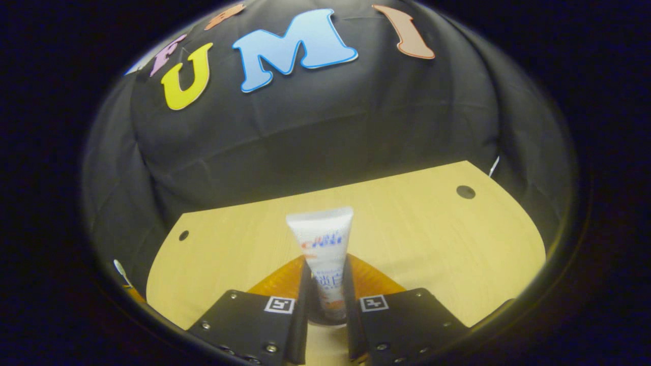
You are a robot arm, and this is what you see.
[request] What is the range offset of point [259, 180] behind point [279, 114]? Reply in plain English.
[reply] The extra depth of point [259, 180] over point [279, 114] is 13.5 centimetres.
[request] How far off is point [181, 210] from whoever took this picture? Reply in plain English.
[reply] Point [181, 210] appears at a camera distance of 63.2 centimetres.
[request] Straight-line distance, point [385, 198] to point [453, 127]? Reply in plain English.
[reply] The distance separating point [385, 198] and point [453, 127] is roughly 40.4 centimetres.
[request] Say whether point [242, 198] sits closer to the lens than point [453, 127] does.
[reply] no
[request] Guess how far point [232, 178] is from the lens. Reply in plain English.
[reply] Point [232, 178] sits 55.4 centimetres from the camera.
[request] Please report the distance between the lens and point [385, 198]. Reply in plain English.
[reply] Point [385, 198] appears at a camera distance of 36.7 centimetres.
